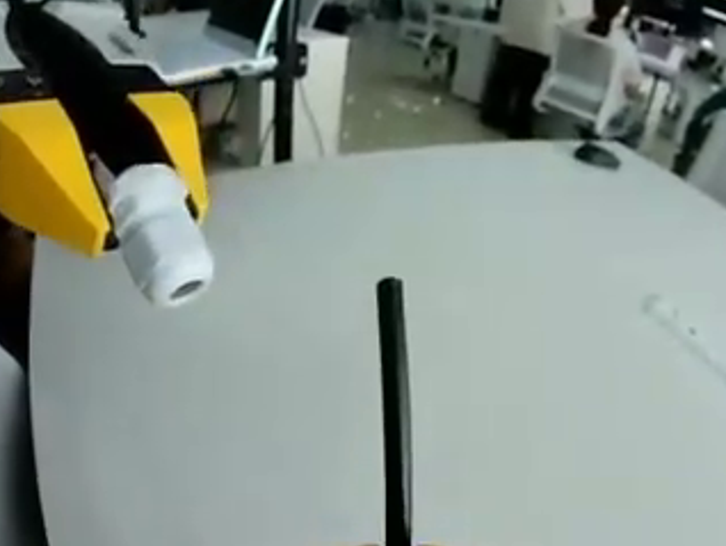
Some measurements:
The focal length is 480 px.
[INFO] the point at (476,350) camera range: 390 mm.
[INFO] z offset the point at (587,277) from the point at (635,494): 233 mm.
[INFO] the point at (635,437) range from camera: 319 mm.
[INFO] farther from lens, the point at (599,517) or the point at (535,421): The point at (535,421).
